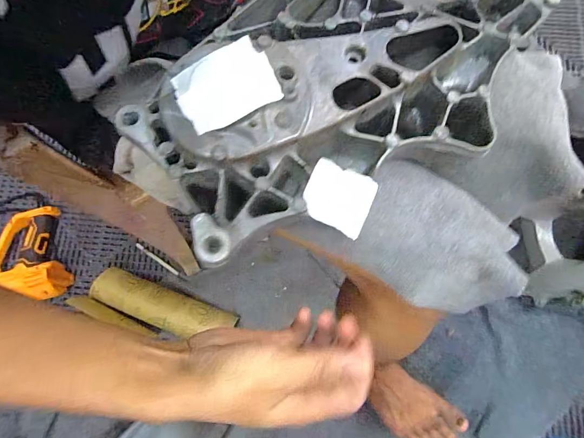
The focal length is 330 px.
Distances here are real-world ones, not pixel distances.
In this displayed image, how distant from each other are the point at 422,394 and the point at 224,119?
2.065 feet

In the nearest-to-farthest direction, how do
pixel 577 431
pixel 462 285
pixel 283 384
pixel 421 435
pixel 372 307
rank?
pixel 283 384 < pixel 462 285 < pixel 372 307 < pixel 421 435 < pixel 577 431

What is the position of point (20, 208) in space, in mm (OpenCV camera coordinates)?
(-612, -23, 748)

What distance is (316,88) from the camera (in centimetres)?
24.2

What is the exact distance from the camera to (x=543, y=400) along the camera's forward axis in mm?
656

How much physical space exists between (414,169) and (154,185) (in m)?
0.26

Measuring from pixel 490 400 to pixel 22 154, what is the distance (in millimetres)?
834

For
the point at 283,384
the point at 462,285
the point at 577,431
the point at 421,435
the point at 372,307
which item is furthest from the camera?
the point at 577,431

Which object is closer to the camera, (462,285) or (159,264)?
(462,285)

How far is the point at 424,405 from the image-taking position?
0.60 meters

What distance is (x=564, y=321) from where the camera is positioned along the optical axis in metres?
0.68

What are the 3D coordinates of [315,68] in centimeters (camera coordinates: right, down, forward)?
(1.7, -11.2, 24.6)

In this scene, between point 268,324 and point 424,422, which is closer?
point 424,422

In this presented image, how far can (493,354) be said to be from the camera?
0.68m

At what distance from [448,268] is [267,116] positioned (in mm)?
181

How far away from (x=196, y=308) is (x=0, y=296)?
0.45m

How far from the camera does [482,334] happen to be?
2.261 feet

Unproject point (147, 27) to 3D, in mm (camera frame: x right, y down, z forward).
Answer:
(-116, -153, 265)

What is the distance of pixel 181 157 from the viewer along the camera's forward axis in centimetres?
23.6

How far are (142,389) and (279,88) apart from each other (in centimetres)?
21.2

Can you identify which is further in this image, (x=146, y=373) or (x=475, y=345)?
(x=475, y=345)

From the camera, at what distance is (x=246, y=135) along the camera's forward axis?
0.23 m

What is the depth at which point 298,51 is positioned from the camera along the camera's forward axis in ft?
0.82
